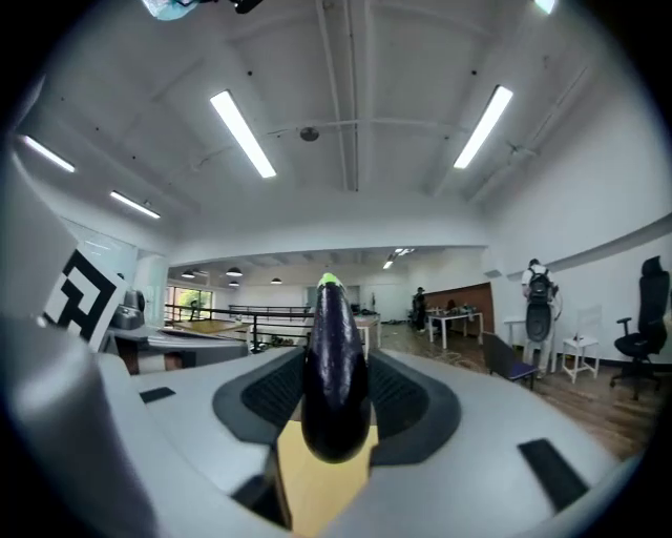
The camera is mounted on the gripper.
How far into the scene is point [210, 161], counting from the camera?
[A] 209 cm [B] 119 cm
A
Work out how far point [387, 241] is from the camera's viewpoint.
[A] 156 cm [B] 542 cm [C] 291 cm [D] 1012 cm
C
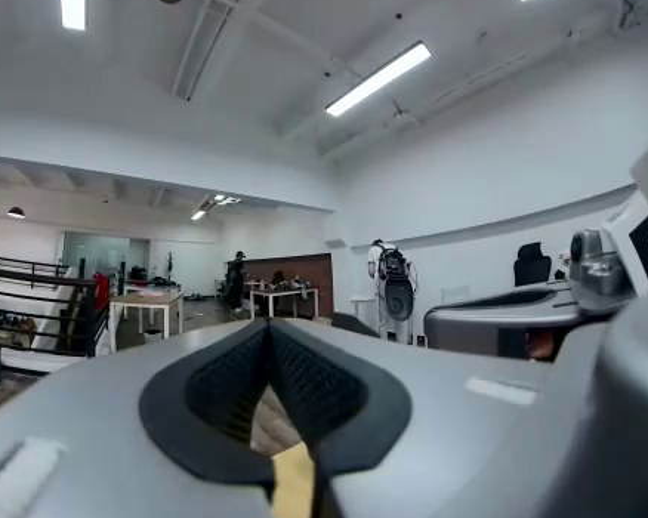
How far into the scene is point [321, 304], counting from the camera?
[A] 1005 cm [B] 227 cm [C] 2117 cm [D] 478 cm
D
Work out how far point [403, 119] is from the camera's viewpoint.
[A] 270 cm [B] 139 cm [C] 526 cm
A
